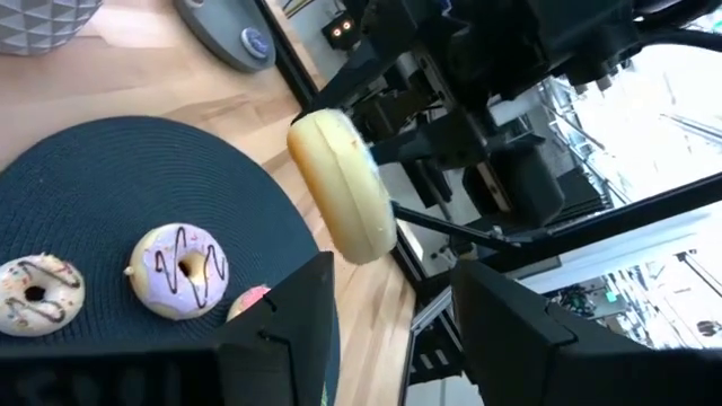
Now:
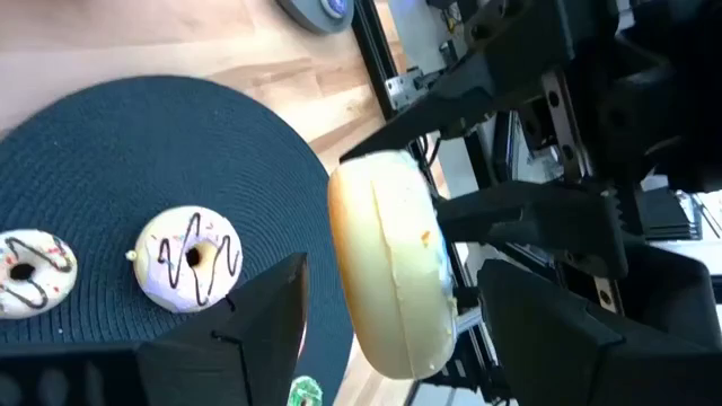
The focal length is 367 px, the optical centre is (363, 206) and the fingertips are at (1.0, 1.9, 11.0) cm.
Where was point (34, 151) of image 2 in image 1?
[23, 189]
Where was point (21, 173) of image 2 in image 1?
[16, 209]
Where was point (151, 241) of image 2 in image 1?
[146, 255]
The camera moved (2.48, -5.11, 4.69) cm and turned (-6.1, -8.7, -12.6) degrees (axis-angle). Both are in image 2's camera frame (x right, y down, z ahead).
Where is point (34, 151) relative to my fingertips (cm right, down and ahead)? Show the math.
Match in image 1: (23, 189)
Lens distortion: small
Without the rotation = (23, 189) rotated by (6.1, 8.7, 12.6) degrees = (123, 93)
Disparity in x = 123 - 34 = 89 px
Pixels from centre = 123 - 363 = -240 px
Depth = (focal length × move right - pixels from centre × move ahead) / disparity = (367 × 2.48 - (-240) × 4.69) / 89 = (910.16 - (-1125.6)) / 89 = 2035.76 / 89 = 22.9 cm
Right of the camera ≈ -20.9 cm
Down from the camera ≈ -3.5 cm
From the fingertips = (right, down, depth) - fingertips = (-20.9, -3.5, 22.9) - (1.0, 1.9, 11.0) = (-21.9, -5.4, 11.9) cm
Is that point where the fingertips would close? no
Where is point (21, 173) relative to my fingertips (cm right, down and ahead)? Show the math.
Match in image 1: (16, 209)
Lens distortion: small
Without the rotation = (16, 209) rotated by (6.1, 8.7, 12.6) degrees = (115, 109)
Disparity in x = 115 - 21 = 94 px
Pixels from centre = 115 - 363 = -248 px
Depth = (focal length × move right - pixels from centre × move ahead) / disparity = (367 × 2.48 - (-248) × 4.69) / 94 = (910.16 - (-1163.12)) / 94 = 2073.28 / 94 = 22.1 cm
Right of the camera ≈ -20.9 cm
Down from the camera ≈ -2.1 cm
From the fingertips = (right, down, depth) - fingertips = (-20.9, -2.1, 22.1) - (1.0, 1.9, 11.0) = (-21.9, -4.0, 11.1) cm
Is that point where the fingertips would close? no
